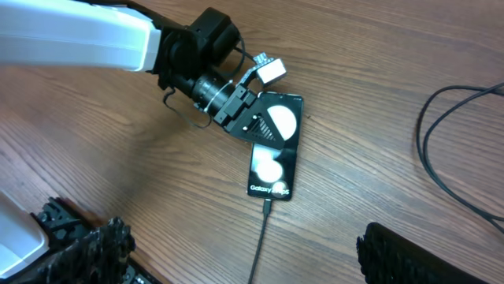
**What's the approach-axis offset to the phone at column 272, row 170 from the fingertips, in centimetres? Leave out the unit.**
29.0

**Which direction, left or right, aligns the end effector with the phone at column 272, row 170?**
right

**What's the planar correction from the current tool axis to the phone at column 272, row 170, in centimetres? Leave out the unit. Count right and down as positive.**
[3.5, 14.6]

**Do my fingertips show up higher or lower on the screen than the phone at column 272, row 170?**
lower

